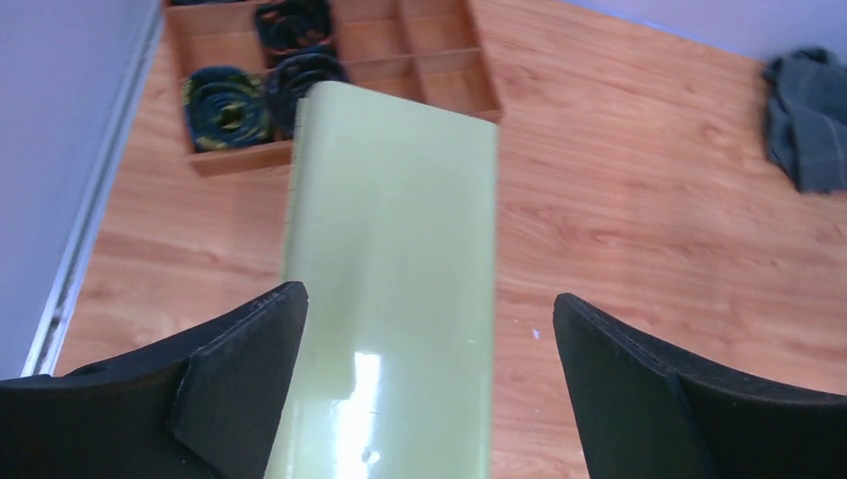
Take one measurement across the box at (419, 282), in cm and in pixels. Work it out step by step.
Real size ≈ 15.0 cm
Endpoints: (282, 279), (493, 285)
Size in pixels = √((493 − 282)² + (285 − 279)²) = 211 px
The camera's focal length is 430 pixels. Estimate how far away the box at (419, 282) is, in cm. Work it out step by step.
Depth = focal length × real size / size in pixels = 430 × 15.0 / 211 = 30.6 cm
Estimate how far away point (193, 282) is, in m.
0.439
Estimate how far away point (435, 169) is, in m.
0.321
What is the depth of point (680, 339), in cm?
54.6
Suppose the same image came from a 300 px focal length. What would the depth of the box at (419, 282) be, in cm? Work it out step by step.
Depth = focal length × real size / size in pixels = 300 × 15.0 / 211 = 21.3 cm
